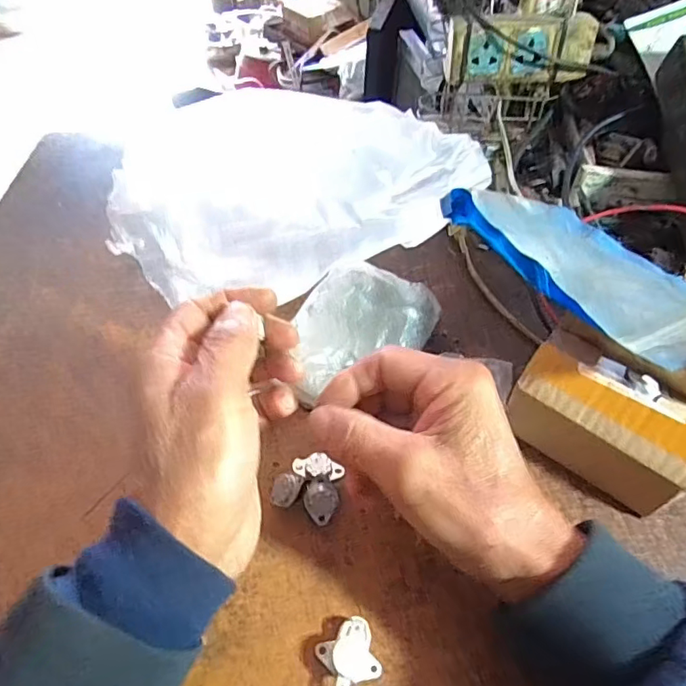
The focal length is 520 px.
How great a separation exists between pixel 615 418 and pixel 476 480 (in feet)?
0.41

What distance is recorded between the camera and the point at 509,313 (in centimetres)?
42.5

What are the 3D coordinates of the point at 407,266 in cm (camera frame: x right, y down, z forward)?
(5.8, -6.8, 46.8)

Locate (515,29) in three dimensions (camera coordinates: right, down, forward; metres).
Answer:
(0.161, -0.292, 0.486)

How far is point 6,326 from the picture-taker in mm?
393

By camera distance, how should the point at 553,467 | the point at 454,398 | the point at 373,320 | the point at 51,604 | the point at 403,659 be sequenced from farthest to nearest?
the point at 373,320 → the point at 553,467 → the point at 403,659 → the point at 454,398 → the point at 51,604

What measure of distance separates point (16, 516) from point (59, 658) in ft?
0.51

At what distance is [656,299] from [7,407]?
0.43m

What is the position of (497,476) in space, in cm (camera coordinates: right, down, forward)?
(6.8, 5.9, 23.0)

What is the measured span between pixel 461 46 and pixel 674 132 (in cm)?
21.1

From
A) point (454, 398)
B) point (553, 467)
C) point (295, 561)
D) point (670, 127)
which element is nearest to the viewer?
point (454, 398)

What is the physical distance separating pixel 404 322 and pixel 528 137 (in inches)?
13.44

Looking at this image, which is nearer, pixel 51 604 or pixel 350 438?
pixel 51 604

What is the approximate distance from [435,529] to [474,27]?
46.7 cm

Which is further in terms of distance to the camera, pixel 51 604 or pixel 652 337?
pixel 652 337

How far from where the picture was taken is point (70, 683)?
0.18 metres

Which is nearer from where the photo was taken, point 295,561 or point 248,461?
point 248,461

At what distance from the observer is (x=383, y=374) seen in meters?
0.27

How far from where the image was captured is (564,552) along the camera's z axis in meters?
0.22

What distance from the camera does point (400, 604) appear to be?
282 mm

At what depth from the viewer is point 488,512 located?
0.22m

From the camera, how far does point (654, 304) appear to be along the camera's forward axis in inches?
13.08

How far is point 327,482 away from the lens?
11.90 inches
